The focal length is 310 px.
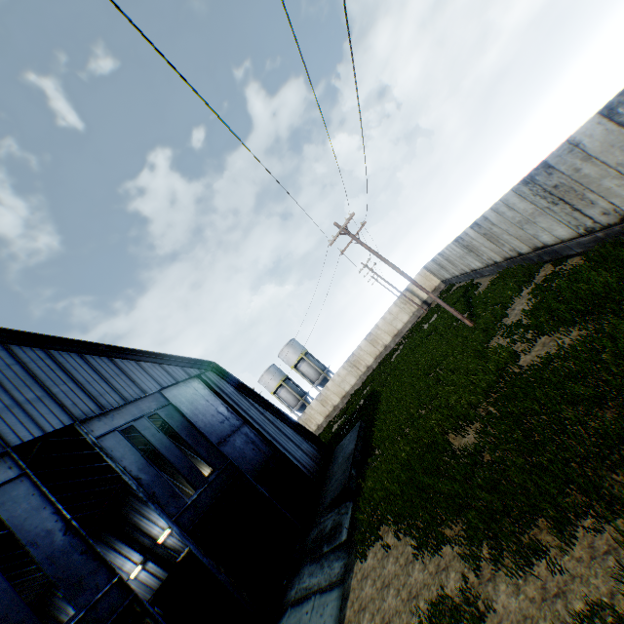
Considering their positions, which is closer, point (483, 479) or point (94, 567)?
point (483, 479)

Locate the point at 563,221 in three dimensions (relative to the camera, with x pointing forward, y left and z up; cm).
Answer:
(1116, -898, 322)

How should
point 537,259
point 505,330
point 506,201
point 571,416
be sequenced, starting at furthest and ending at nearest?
point 537,259 → point 505,330 → point 506,201 → point 571,416

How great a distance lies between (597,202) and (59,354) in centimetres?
2199

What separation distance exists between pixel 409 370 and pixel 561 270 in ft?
38.5

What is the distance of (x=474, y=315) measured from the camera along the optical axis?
17.3 metres

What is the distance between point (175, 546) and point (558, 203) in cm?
3390

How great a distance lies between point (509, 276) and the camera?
55.5ft

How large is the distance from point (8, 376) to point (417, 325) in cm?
3317

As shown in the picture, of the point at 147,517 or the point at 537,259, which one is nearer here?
the point at 537,259

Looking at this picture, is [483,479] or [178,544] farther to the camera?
[178,544]

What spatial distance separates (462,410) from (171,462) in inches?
483

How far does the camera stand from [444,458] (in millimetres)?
9430

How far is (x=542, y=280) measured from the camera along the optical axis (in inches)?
536

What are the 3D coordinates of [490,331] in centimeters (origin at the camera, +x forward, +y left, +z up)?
(1448, -830, -93)

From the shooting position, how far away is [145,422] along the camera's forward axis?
579 inches

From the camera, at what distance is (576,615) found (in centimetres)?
435

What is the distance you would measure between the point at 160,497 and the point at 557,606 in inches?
493

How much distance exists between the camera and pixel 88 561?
9.24 m

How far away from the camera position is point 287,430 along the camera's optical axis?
22219 mm

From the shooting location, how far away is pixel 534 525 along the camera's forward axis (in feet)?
19.1

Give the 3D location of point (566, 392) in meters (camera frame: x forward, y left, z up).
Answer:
(7.07, -5.78, -1.82)

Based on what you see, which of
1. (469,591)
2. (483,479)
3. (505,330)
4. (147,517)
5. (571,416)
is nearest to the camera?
(469,591)
